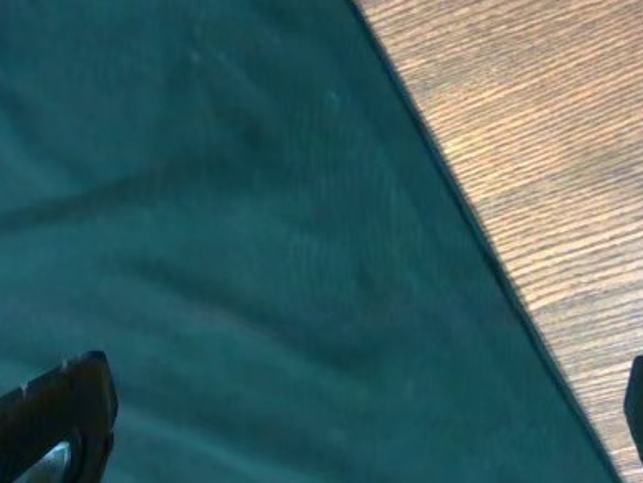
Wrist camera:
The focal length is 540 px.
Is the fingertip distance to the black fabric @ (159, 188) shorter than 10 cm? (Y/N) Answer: N
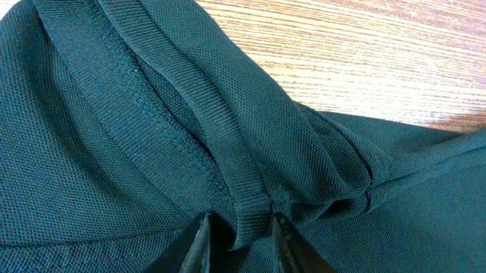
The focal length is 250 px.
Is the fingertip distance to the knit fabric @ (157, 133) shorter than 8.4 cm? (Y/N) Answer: Y
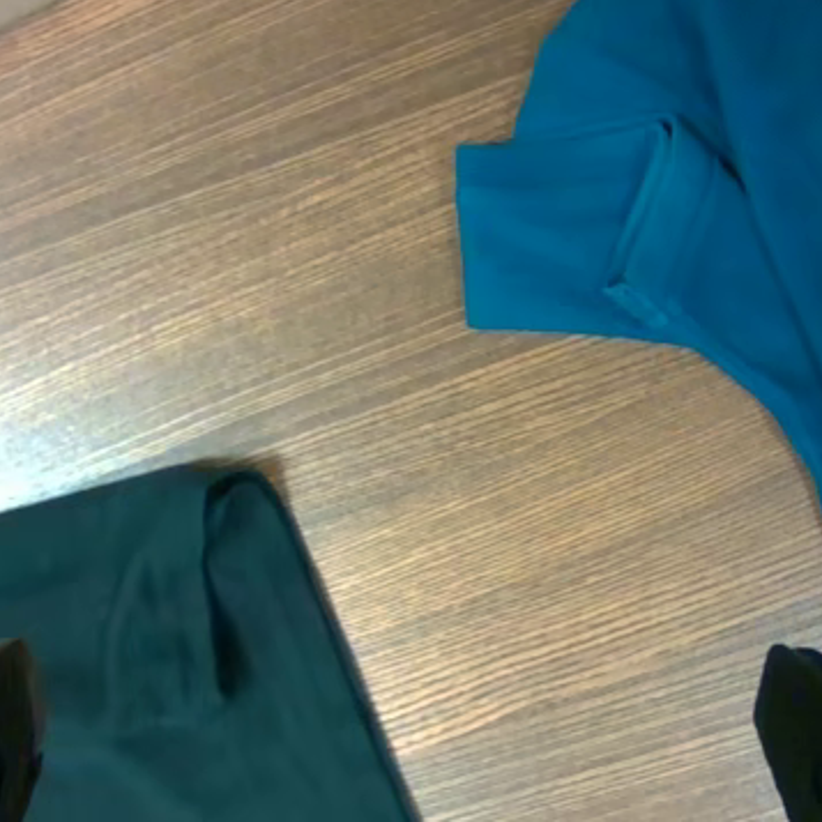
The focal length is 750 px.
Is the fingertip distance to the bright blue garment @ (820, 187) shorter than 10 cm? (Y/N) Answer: N
